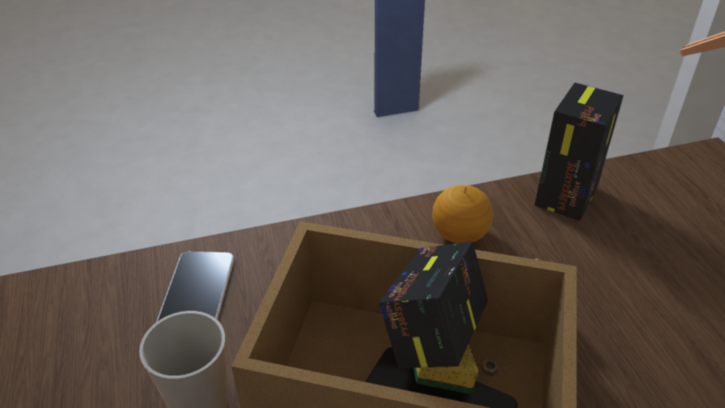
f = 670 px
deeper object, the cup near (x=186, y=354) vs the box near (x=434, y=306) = The cup
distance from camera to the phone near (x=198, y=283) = 0.8 meters
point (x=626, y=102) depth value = 2.5 meters
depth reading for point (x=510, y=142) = 2.3 meters
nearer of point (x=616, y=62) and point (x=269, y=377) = Point (x=269, y=377)
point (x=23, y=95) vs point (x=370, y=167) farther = Point (x=23, y=95)
